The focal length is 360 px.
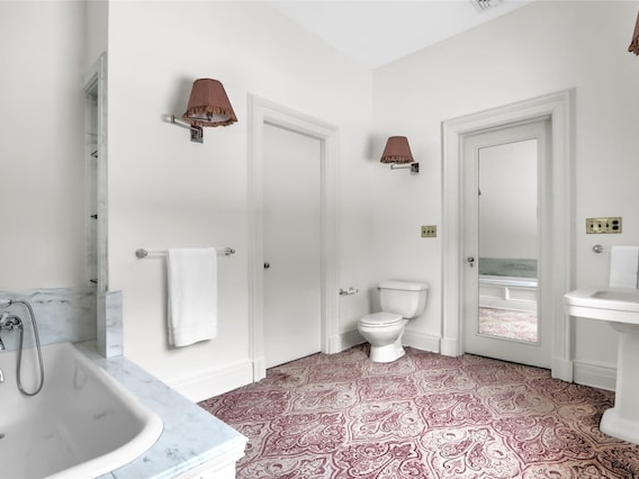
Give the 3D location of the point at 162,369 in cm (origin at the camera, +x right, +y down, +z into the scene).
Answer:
(-92, 77, 215)

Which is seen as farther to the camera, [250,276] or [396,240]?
[396,240]

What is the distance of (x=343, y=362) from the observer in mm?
2943

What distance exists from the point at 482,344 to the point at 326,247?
159 cm

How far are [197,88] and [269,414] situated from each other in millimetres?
1933

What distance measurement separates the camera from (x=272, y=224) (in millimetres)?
2860

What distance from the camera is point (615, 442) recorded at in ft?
5.49

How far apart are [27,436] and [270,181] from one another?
2.03 m

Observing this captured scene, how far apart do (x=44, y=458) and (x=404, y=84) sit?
143 inches

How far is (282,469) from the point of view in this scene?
5.16 ft

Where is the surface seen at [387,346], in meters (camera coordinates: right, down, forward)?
(0.57, 0.90, 2.96)

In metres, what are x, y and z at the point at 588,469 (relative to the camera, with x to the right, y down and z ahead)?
(1.17, 1.00, 1.49)

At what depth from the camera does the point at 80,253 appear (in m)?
2.18

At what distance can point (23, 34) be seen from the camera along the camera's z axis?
78.6 inches

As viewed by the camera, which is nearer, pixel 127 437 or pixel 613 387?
pixel 127 437

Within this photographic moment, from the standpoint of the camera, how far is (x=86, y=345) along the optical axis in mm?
2074

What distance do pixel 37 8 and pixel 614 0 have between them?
349 centimetres

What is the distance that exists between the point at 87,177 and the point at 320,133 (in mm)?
1772

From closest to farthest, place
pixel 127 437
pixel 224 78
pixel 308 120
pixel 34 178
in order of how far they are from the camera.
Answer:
pixel 127 437, pixel 34 178, pixel 224 78, pixel 308 120

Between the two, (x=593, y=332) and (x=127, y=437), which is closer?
(x=127, y=437)

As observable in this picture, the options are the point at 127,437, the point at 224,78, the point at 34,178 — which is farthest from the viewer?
the point at 224,78

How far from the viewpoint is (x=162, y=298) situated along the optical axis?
2.15 m

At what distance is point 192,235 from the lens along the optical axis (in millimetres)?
2285
